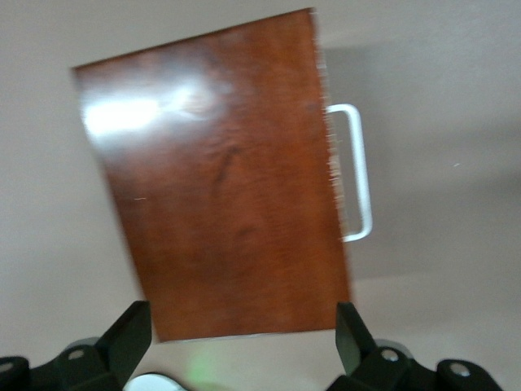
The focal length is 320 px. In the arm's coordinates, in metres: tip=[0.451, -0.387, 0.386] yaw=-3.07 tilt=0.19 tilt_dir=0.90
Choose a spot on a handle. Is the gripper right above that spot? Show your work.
Handle: at (350, 110)
Spot straight below the gripper: (275, 217)
Gap right in the image ~ 0.104 m
Gap up in the image ~ 0.119 m
Image right, in the arm's axes = (cos(yaw), sin(yaw)) = (cos(-3.07), sin(-3.07)) = (-0.997, -0.072)
Image up, in the arm's axes = (-sin(yaw), cos(yaw)) = (0.072, -0.997)
Move = gap right * image right + gap up * image up = 0.104 * (-0.997, -0.072) + 0.119 * (0.072, -0.997) = (-0.095, -0.126) m
New position = tip + move = (0.451, -0.387) + (-0.095, -0.126) = (0.356, -0.513) m
Length of the move = sqrt((-0.095)**2 + (-0.126)**2) = 0.158 m
Lined up (within 0.02 m)? 0.158 >= 0.02, so no
